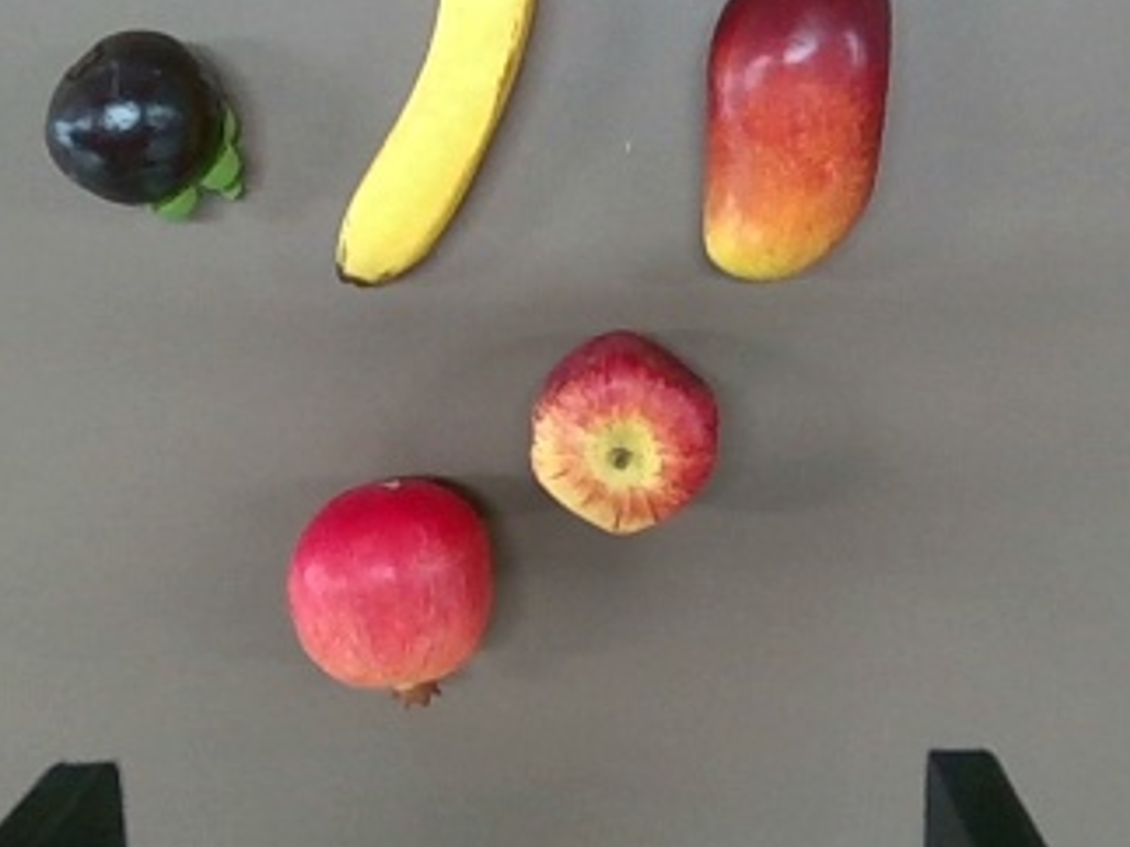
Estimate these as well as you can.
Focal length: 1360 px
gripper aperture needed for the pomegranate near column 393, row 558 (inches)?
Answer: 2.9 inches
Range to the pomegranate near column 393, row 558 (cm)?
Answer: 48.5 centimetres
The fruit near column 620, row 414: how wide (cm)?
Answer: 6.6 centimetres
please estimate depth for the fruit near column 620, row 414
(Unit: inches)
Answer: 18.8 inches
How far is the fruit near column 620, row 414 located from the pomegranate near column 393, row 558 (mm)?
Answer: 97 millimetres
